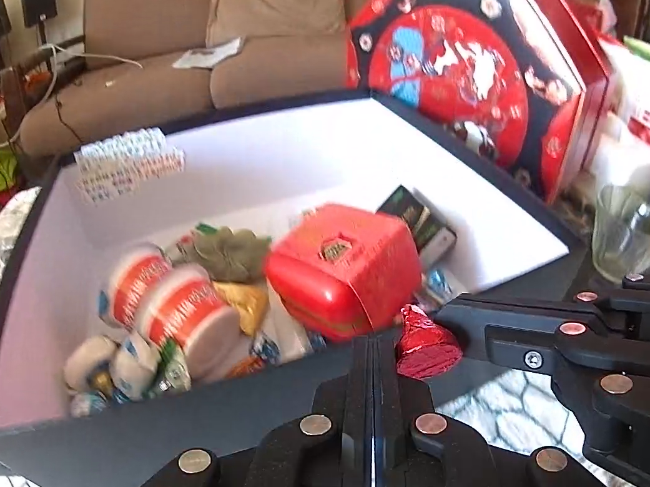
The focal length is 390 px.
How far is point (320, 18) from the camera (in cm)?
126.0
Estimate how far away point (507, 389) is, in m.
0.24
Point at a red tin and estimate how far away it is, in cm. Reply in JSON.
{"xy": [341, 268], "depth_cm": 20.4}
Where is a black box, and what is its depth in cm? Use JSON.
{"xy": [135, 442], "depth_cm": 11.9}
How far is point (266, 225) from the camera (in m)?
0.37
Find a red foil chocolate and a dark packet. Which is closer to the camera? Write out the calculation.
Red foil chocolate: at (426, 349), depth ≈ 10.4 cm
Dark packet: at (423, 224), depth ≈ 29.9 cm
Comparison: 10.4 < 29.9
Closer to the camera: red foil chocolate
